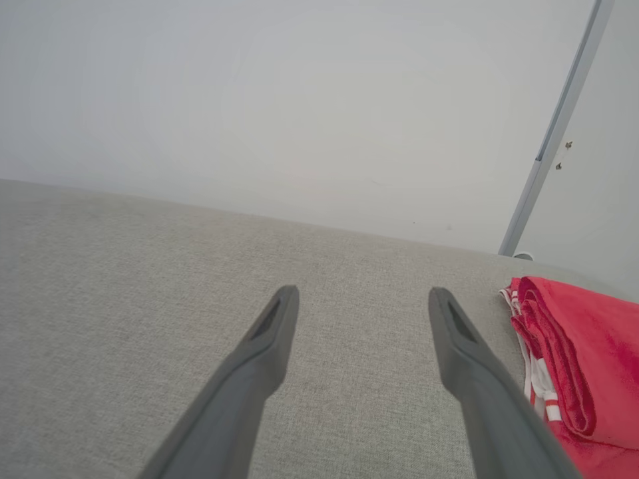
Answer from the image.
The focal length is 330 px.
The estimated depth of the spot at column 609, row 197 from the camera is 51.5 cm.
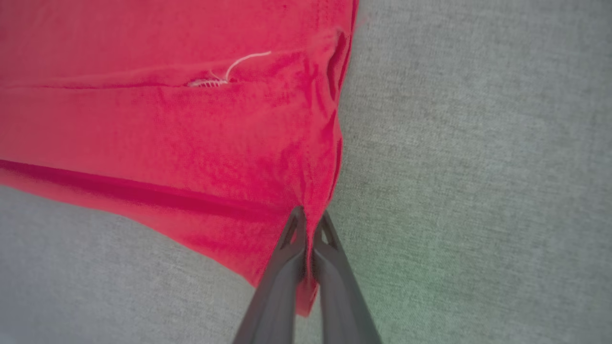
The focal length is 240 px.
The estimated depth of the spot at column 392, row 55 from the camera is 11.3 cm.
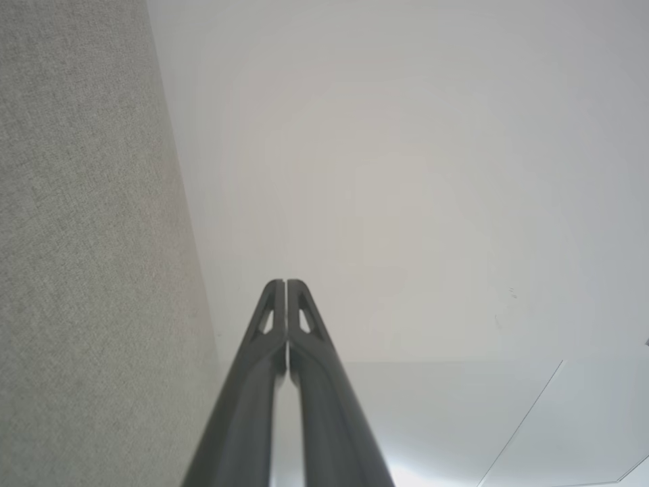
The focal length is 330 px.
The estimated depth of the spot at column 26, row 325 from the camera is 15.2 cm.
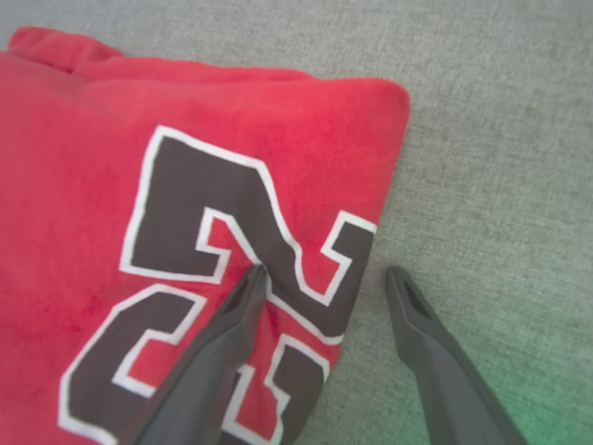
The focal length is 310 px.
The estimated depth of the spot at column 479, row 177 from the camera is 8.9 cm.
